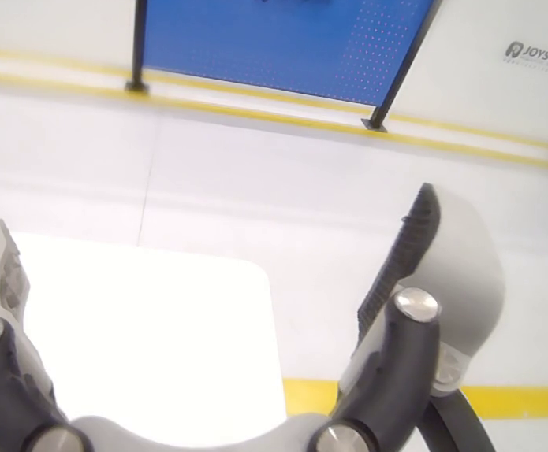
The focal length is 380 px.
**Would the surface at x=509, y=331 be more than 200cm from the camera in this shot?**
no

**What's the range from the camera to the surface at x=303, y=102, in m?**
2.299m

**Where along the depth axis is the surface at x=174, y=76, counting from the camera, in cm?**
205.1cm

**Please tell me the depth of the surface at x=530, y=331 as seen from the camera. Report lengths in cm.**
149.3cm

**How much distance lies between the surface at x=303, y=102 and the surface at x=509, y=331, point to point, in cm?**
153.2cm

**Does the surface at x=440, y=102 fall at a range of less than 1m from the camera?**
no

